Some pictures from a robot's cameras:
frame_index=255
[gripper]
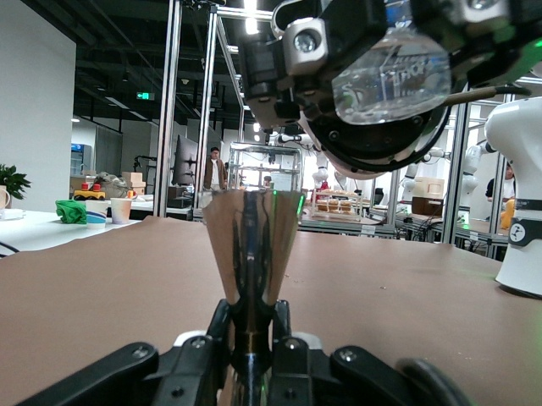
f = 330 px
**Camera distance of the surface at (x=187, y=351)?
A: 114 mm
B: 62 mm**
A

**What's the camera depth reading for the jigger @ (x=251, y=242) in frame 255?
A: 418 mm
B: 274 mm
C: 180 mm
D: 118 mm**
D

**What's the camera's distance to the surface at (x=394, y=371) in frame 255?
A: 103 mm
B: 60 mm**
A

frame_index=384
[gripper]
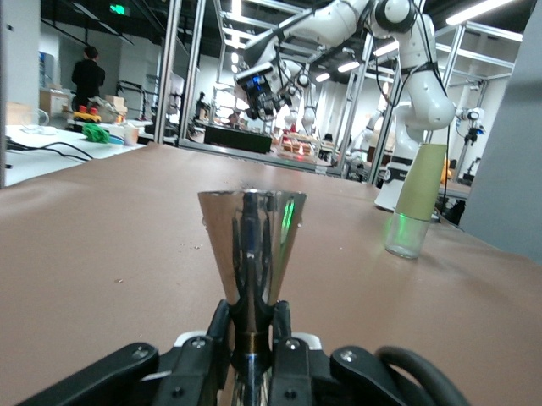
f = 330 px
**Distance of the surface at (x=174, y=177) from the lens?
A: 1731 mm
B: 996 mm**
B

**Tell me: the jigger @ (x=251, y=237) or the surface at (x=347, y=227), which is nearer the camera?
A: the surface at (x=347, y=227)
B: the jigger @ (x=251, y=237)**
B

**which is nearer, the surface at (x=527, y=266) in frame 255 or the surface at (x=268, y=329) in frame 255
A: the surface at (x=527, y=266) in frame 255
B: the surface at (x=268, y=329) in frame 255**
B

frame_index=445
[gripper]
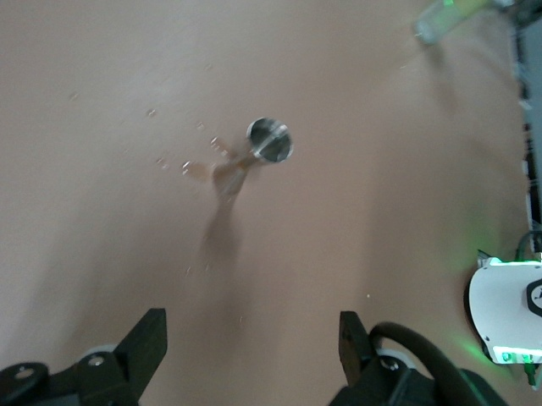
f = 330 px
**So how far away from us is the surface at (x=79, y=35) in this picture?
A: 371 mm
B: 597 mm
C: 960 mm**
A

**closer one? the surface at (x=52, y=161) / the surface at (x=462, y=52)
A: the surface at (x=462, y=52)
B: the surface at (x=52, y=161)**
B

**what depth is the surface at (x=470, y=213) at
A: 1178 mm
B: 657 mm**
B

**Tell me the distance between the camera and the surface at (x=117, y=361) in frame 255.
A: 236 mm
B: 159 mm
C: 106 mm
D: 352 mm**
C

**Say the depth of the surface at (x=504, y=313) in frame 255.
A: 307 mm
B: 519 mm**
B

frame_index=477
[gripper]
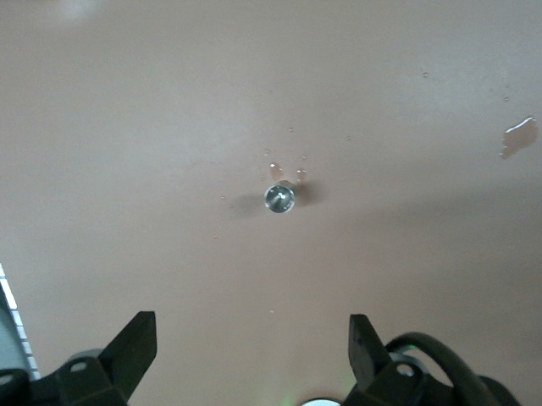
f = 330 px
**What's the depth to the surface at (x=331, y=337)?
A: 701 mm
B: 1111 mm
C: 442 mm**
A

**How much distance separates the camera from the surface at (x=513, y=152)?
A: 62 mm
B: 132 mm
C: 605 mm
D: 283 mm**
C

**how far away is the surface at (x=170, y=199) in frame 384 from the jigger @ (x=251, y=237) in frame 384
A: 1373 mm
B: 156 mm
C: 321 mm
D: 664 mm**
D

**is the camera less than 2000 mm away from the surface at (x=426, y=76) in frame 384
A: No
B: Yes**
B

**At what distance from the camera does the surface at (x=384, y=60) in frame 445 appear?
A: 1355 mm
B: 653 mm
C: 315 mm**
B

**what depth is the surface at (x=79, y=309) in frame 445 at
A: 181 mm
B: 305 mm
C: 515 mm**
B

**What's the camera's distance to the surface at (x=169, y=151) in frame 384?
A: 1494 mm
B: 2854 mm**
A

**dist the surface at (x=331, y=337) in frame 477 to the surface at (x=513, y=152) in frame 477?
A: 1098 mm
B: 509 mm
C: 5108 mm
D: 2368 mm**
B

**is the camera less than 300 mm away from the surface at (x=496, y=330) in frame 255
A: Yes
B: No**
B

